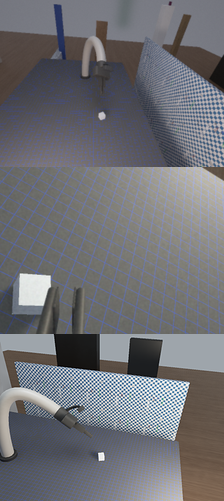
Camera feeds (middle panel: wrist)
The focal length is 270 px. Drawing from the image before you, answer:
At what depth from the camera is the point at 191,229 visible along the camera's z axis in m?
0.47

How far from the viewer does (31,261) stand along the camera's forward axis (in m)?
0.30

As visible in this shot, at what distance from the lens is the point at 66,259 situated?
320 millimetres

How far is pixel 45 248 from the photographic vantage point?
31.2cm

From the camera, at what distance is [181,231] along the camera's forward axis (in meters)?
0.45
